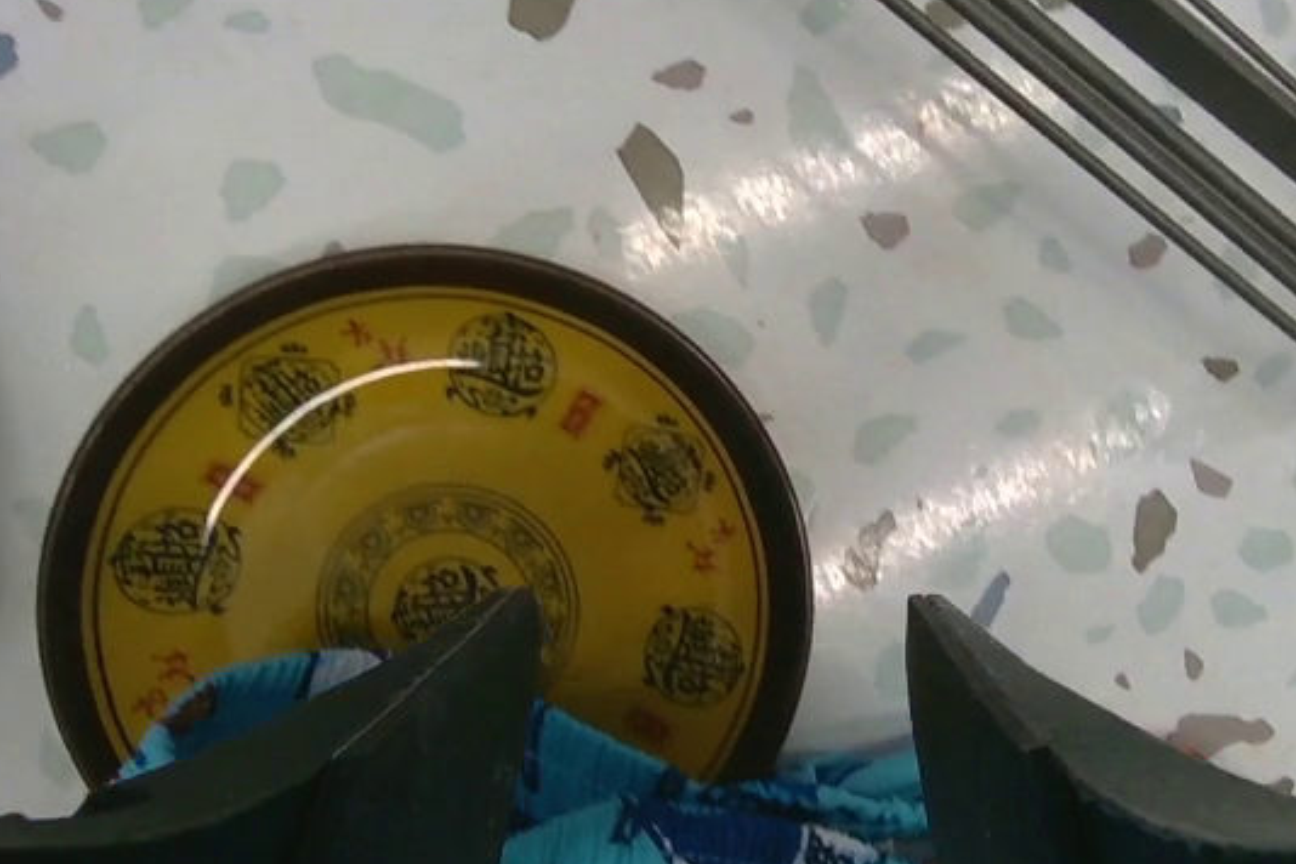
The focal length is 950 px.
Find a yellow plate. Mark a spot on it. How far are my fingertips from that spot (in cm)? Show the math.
Where the fingertips would meet: at (720, 613), depth ≈ 14.8 cm
Yellow plate: at (394, 435), depth ≈ 19.9 cm
Ahead = object depth - fingertip depth = 19.9 - 14.8 = 5.1 cm
Right of the fingertips ≈ -7.2 cm
Down from the fingertips ≈ -2.9 cm
Straight-line distance = √(ahead² + right² + down²) = √(5.1² + (-7.2)² + (-2.9)²) = 9.3 cm
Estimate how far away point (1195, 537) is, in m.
0.241
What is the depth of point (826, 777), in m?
0.210
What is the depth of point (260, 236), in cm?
19.4
